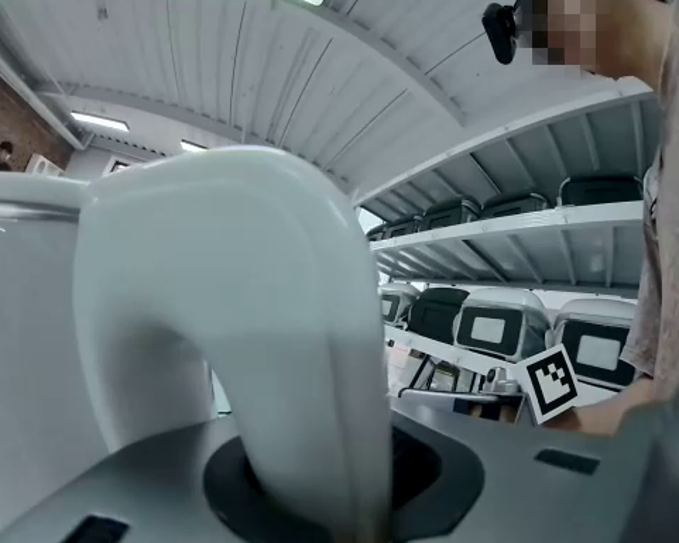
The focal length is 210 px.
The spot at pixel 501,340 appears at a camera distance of 57.3 cm.
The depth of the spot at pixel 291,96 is 186.0 cm.
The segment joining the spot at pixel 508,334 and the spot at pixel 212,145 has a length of 418.1 cm.
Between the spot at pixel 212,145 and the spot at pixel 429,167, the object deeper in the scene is the spot at pixel 212,145.
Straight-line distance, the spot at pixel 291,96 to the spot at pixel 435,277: 224.0 cm.
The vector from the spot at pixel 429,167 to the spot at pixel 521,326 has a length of 85.7 cm.
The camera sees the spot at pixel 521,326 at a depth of 53.1 cm.
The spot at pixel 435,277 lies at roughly 143.4 cm from the camera.
